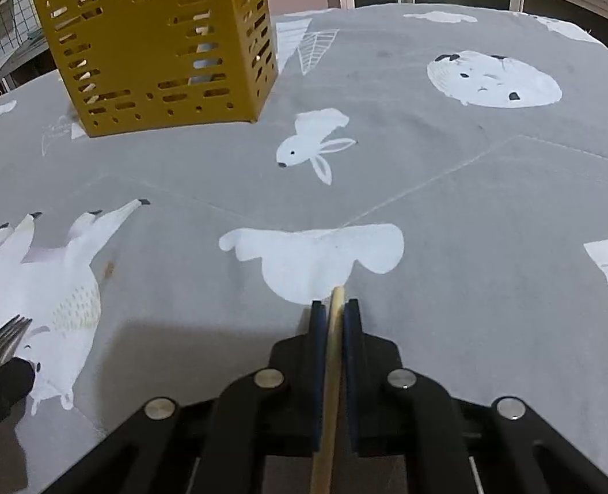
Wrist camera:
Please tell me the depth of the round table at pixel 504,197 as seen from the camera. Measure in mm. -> 151 millimetres
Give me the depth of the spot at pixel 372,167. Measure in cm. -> 17.4 centimetres
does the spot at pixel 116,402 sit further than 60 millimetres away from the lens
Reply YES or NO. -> YES
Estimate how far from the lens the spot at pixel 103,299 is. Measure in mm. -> 145 millimetres
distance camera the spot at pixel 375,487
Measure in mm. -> 91 millimetres
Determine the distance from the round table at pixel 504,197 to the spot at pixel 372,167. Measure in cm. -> 6.8 centimetres
